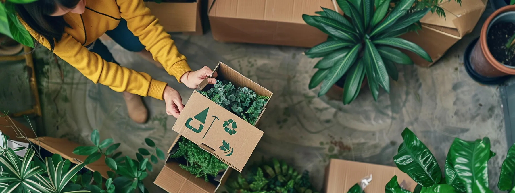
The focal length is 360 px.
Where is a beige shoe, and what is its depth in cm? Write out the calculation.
Location: (136, 107)
Endpoints: (126, 91), (144, 122)
Size in pixels = √((144 − 126)² + (122 − 91)²) = 36 px
True size ≈ 17.0 cm
Distance from the camera = focal length × true size ÷ size in pixels = 360 × 17.0 ÷ 36 = 170.0 cm
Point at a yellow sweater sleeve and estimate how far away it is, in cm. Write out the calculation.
Location: (104, 68)
Endpoints: (26, 26), (161, 95)
Size in pixels = √((161 − 26)² + (95 − 26)²) = 152 px
True size ≈ 50.2 cm
Distance from the camera = focal length × true size ÷ size in pixels = 360 × 50.2 ÷ 152 = 118.9 cm
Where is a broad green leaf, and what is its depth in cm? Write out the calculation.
Location: (405, 46)
Endpoints: (374, 40), (432, 59)
Size in pixels = √((432 − 374)² + (59 − 40)²) = 61 px
True size ≈ 22.3 cm
Distance from the camera = focal length × true size ÷ size in pixels = 360 × 22.3 ÷ 61 = 131.6 cm
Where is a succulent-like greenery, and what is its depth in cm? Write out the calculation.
Location: (237, 100)
Endpoints: (201, 91), (261, 110)
Size in pixels = √((261 − 201)² + (110 − 91)²) = 63 px
True size ≈ 20.4 cm
Distance from the camera = focal length × true size ÷ size in pixels = 360 × 20.4 ÷ 63 = 116.6 cm
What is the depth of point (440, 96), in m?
1.745
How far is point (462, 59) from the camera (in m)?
1.762
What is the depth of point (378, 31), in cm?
134.1
